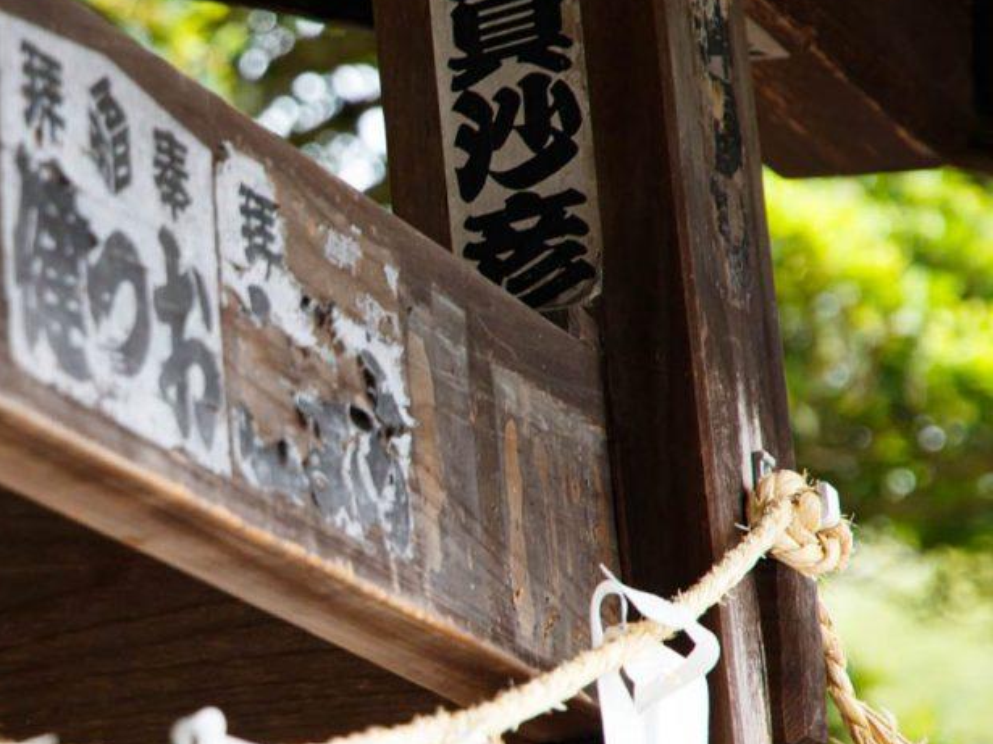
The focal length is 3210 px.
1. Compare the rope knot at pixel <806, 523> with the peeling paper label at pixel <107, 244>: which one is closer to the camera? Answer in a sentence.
The peeling paper label is nearer the lens.
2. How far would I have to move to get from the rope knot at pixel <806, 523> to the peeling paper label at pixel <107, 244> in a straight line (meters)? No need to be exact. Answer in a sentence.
My estimate is 0.6 meters.
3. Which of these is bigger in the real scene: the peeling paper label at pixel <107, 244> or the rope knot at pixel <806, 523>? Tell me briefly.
the peeling paper label
